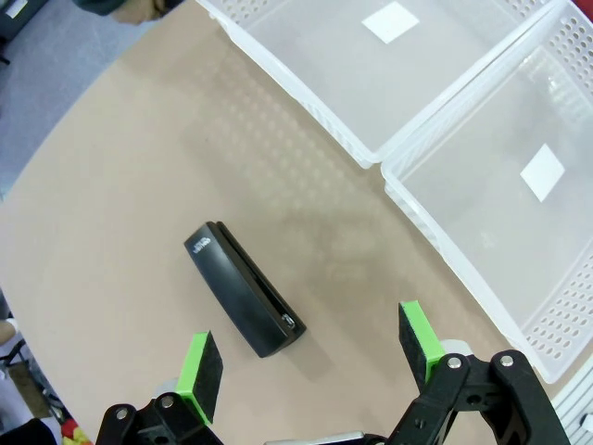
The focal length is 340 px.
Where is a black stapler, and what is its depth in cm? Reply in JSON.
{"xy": [245, 301], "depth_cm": 23.7}
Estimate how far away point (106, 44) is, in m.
1.322
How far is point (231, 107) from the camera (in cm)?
29.6
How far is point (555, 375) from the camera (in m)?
0.181
